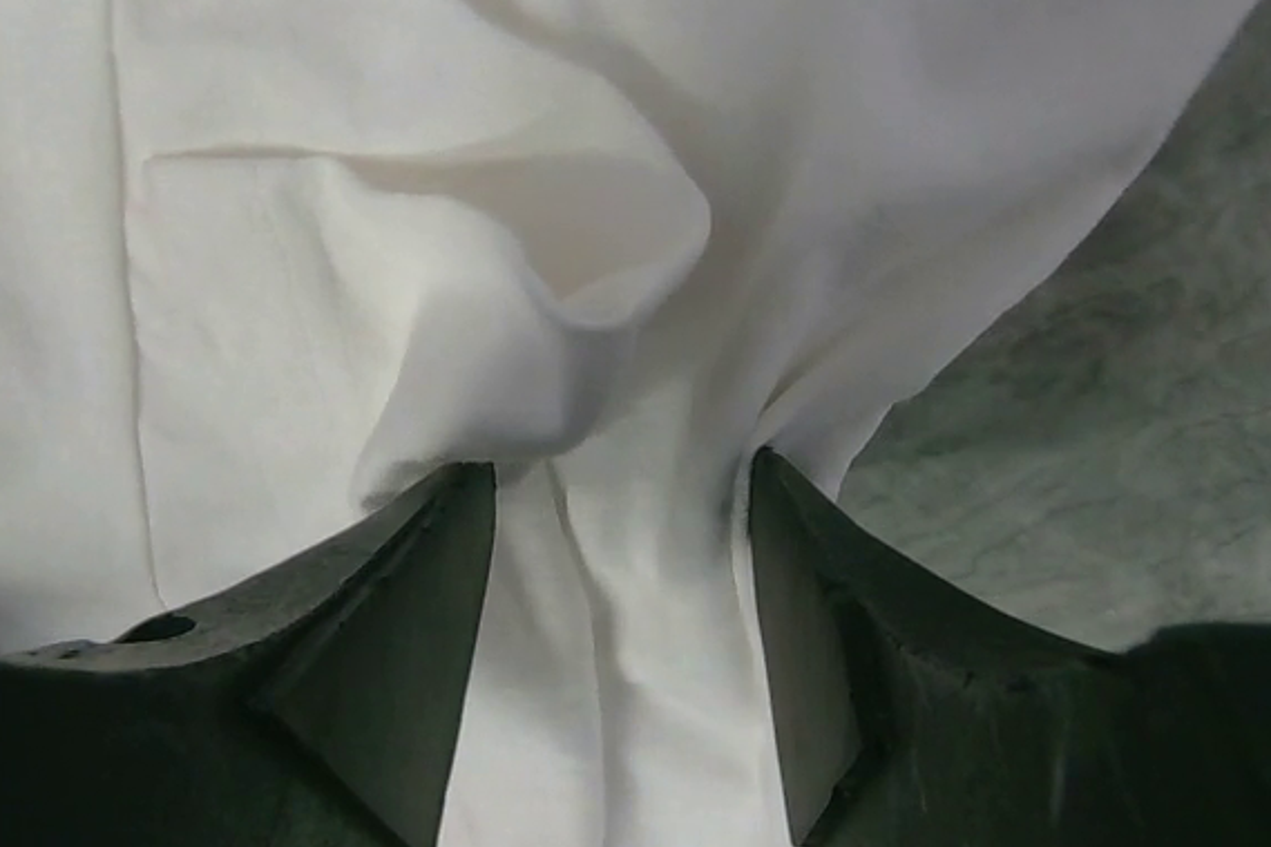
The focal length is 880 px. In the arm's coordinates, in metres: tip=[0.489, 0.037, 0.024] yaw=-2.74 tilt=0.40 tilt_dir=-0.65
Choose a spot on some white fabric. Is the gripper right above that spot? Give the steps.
White fabric: at (599, 164)
Spot straight below the gripper: (622, 463)
Error right in the image ≈ -0.003 m
Error up in the image ≈ 0.052 m
Image right, in the arm's axes = (cos(yaw), sin(yaw)) = (cos(-2.74), sin(-2.74)) = (-0.920, -0.391)
Image up, in the arm's axes = (-sin(yaw), cos(yaw)) = (0.391, -0.920)
Move = error right × image right + error up × image up = -0.003 × (-0.920, -0.391) + 0.052 × (0.391, -0.920) = (0.023, -0.047) m
Target = tip + move = (0.489, 0.037) + (0.023, -0.047) = (0.512, -0.010) m
Length of the move = √(0.023² + (-0.047)²) = 0.052 m
Lined up (within 0.02 m)? 0.052 ≥ 0.02, so no
